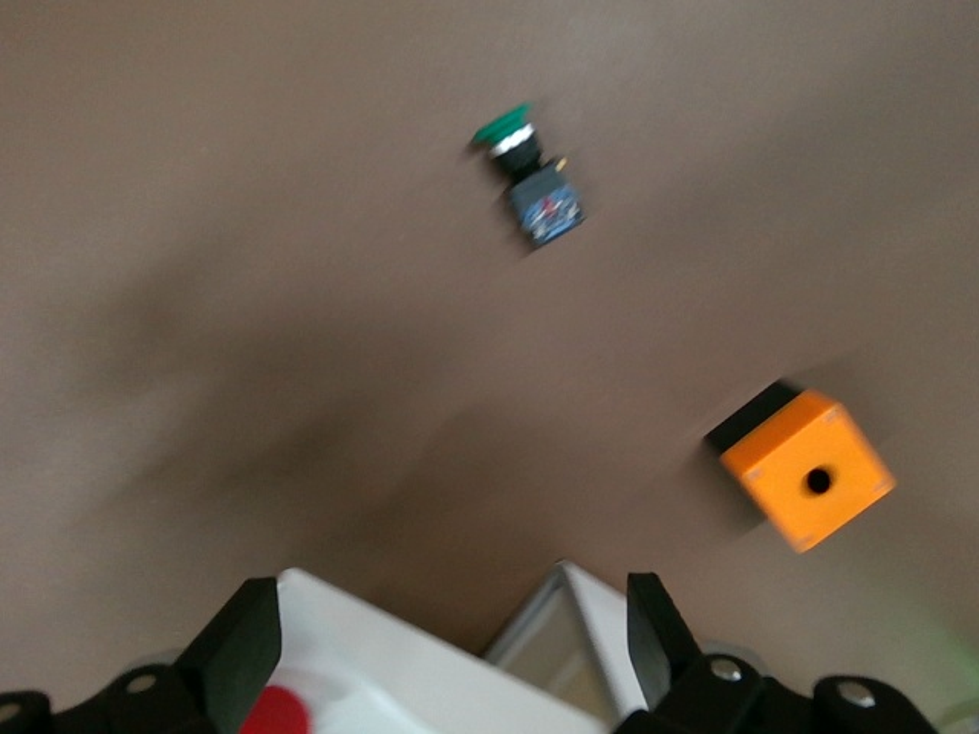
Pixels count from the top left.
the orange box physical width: 8.0 centimetres.
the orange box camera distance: 37.5 centimetres.
